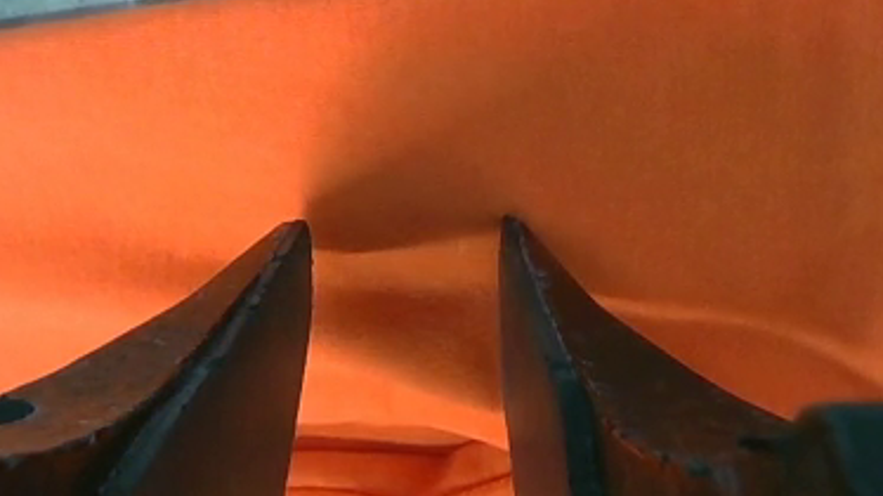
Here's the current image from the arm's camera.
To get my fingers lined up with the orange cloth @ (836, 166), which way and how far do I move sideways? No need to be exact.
right by 6 centimeters
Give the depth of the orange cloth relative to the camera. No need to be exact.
13 centimeters
